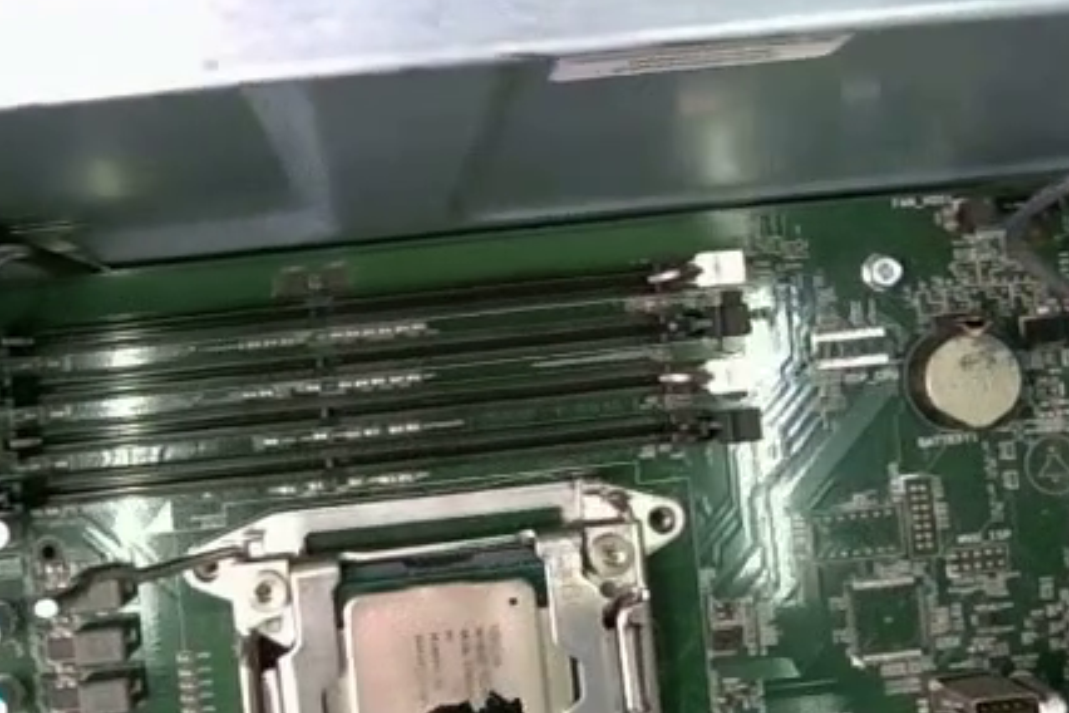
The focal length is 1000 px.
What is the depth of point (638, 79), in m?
0.109
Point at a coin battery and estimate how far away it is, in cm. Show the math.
Position in the image: (964, 375)
Edge pixels: (909, 376), (1022, 376)
Size in the image = 1022 - 909 = 113 px
True size ≈ 2.3 cm
Depth = focal length * true size / size in the image = 1000 * 2.3 / 113 = 20.4 cm
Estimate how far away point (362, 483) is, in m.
0.205
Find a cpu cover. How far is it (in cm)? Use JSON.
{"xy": [277, 659], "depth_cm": 20.1}
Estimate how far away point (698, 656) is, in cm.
20.5
